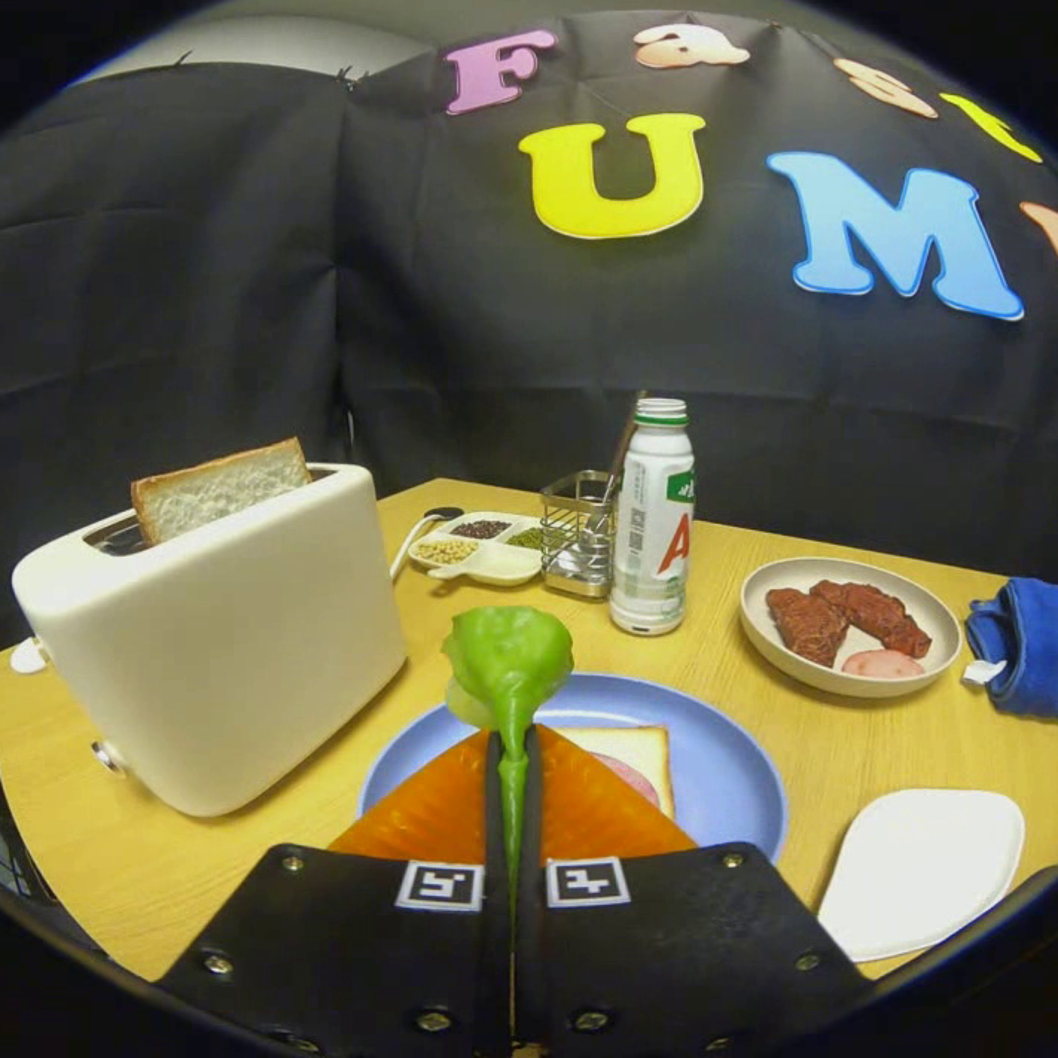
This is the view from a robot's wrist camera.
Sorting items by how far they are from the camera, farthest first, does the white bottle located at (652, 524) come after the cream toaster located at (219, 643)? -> No
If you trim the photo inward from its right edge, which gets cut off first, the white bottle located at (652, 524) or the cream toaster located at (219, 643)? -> The white bottle
